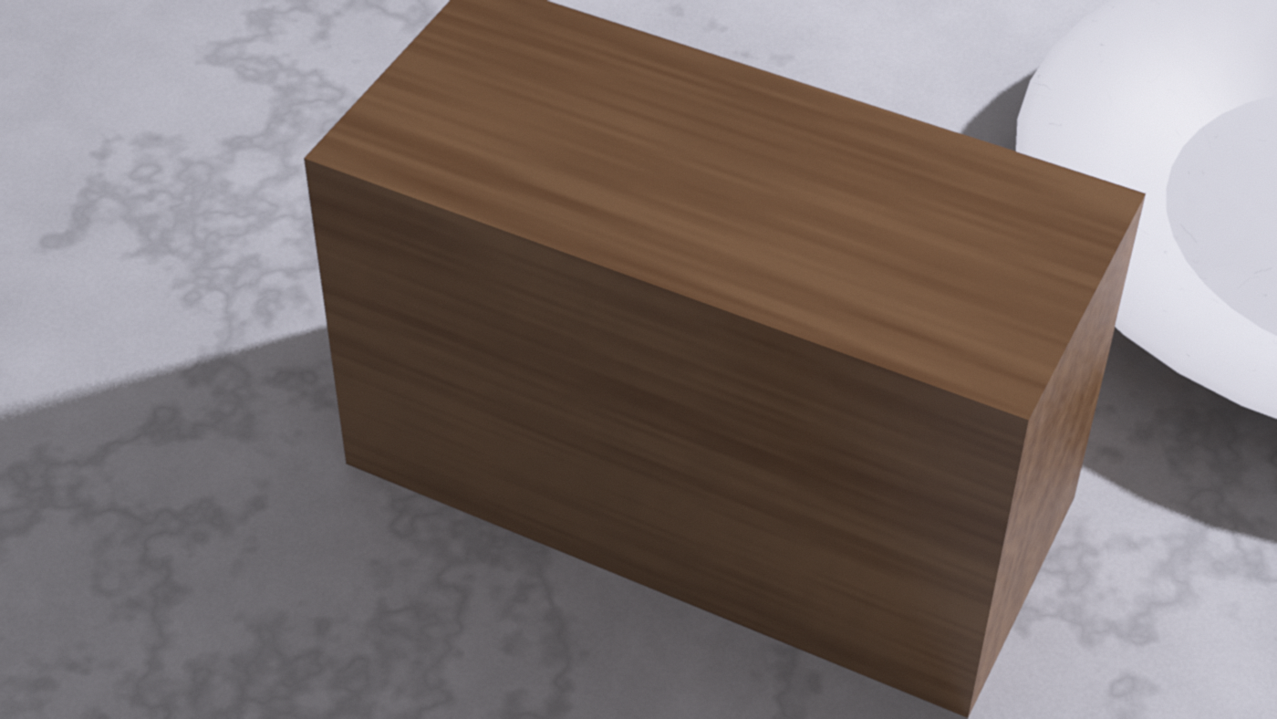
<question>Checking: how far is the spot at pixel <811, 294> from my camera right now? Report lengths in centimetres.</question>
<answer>37.2 centimeters</answer>
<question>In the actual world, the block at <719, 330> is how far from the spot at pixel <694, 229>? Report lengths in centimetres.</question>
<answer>2.0 centimeters</answer>
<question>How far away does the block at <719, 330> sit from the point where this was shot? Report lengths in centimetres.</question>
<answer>37.4 centimeters</answer>
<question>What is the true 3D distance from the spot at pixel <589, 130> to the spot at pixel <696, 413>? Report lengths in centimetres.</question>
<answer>5.6 centimeters</answer>
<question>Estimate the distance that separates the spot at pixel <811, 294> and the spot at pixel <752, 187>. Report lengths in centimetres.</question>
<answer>2.8 centimeters</answer>
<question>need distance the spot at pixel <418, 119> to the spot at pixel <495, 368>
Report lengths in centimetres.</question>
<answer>4.8 centimeters</answer>
